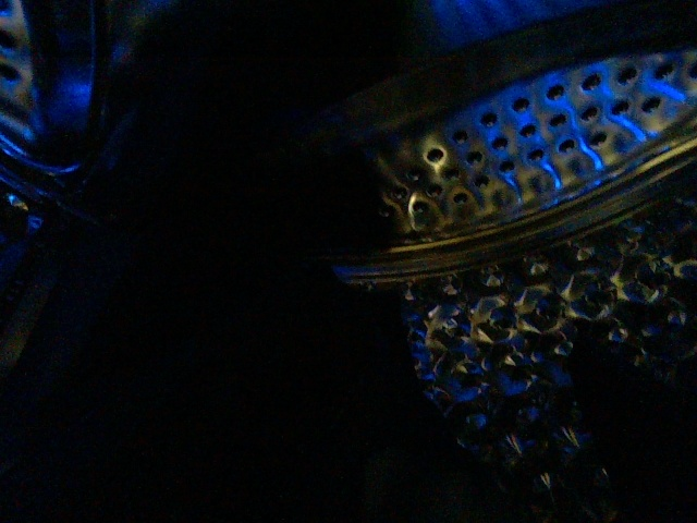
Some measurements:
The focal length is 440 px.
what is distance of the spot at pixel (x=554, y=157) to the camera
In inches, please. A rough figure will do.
12 in.
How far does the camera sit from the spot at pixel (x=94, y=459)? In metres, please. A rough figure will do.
0.06 m.
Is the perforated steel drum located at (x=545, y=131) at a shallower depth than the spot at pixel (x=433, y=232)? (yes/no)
Yes.
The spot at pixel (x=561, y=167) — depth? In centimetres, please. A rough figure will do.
31 cm.
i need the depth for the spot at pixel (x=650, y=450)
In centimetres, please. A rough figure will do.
8 cm.
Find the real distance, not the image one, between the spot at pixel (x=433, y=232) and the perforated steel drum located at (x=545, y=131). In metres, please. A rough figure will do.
0.11 m.
